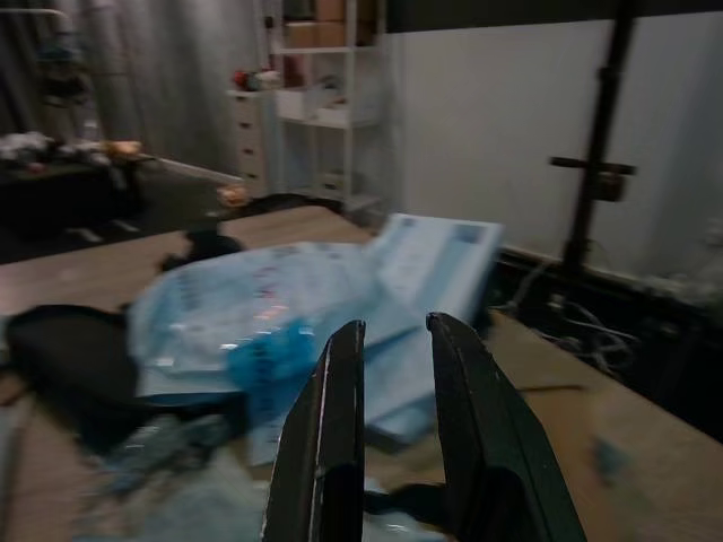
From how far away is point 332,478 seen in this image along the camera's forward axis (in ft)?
0.211

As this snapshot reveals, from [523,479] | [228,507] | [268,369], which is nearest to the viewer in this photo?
[523,479]

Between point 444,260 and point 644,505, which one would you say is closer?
point 644,505

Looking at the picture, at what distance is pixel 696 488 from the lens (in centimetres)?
26.7

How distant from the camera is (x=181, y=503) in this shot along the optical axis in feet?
0.758

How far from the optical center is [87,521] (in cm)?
25.2

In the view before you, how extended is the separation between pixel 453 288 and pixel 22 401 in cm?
33.3

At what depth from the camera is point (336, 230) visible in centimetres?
70.2

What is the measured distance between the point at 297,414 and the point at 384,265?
29.4 centimetres

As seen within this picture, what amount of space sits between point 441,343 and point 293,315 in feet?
0.769

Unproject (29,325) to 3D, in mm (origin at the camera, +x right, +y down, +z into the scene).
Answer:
(-275, 50, 388)

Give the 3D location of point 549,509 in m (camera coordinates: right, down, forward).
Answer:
(0.025, 0.032, 0.061)

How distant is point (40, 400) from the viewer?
1.143ft

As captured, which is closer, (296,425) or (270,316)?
(296,425)

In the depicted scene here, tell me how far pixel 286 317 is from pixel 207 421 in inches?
3.23

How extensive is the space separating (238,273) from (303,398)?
0.293 m

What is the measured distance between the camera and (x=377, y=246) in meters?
0.397

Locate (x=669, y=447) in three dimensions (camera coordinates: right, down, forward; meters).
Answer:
(0.194, 0.114, 0.292)

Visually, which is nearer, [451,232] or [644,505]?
[644,505]

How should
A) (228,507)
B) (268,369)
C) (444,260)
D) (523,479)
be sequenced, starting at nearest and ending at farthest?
(523,479) < (228,507) < (268,369) < (444,260)

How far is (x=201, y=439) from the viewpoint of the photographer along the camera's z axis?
273mm

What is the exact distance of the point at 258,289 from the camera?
34.6 centimetres

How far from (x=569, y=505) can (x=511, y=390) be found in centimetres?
2.1
